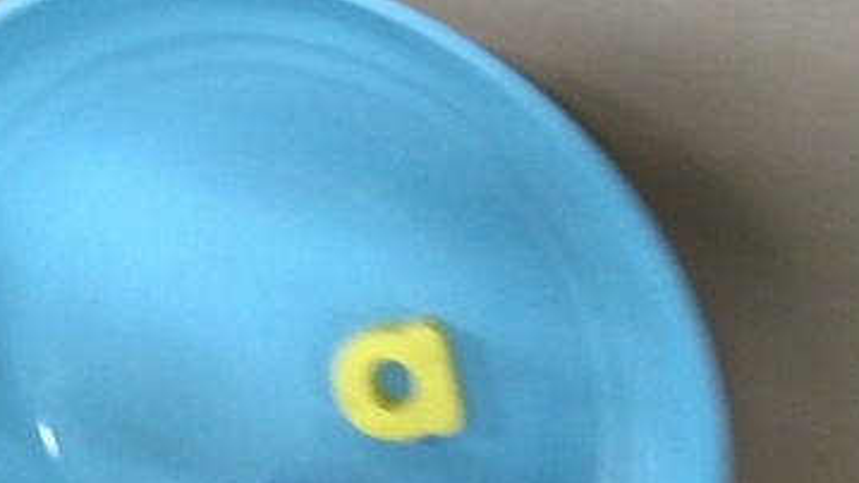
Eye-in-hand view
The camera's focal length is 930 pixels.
Prompt: Does the part of the blue plate at (151, 182) fall inside the right half of the frame?
Response: No

Prompt: Would a gripper starting at the right edge of the image have less or more risk of hitting the blue plate at (151, 182) than one at the left edge?
Response: Less

